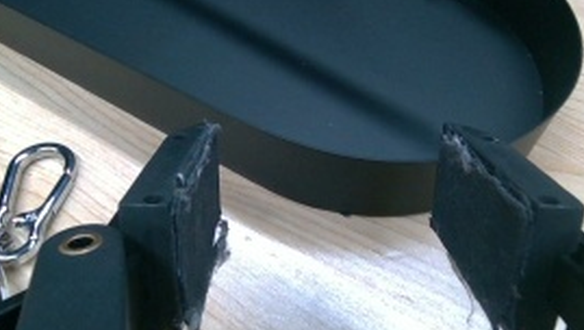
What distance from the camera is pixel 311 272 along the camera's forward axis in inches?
5.62

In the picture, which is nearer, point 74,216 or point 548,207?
point 548,207

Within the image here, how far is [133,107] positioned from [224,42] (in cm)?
5.2

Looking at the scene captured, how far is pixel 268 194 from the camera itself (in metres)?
0.159

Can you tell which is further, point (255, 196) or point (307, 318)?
point (255, 196)

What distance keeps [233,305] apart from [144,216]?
0.240 ft

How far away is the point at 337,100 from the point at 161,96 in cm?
6.7

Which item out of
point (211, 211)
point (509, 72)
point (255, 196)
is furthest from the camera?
point (509, 72)

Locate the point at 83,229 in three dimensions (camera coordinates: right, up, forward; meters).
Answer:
(-0.031, -0.009, 0.070)

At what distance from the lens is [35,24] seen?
0.168 m

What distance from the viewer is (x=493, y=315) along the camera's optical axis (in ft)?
0.273

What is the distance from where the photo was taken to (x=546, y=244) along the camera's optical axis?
73 mm

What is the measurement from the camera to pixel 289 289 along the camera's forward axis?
0.139 meters

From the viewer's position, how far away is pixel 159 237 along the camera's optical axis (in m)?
0.071

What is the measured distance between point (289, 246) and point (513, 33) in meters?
0.145

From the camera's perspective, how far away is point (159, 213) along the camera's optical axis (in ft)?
0.231

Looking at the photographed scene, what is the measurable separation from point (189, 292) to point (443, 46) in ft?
0.552

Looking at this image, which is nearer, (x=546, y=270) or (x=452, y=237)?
(x=546, y=270)

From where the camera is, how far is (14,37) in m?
0.189

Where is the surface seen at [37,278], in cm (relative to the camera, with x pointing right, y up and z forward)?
(-3.2, -1.5, 6.0)

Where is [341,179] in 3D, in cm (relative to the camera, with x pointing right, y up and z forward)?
(1.5, -0.4, 14.0)

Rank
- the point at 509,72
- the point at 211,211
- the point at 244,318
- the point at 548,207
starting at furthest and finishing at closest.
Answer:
the point at 509,72 → the point at 244,318 → the point at 211,211 → the point at 548,207

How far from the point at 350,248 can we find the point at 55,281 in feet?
0.331
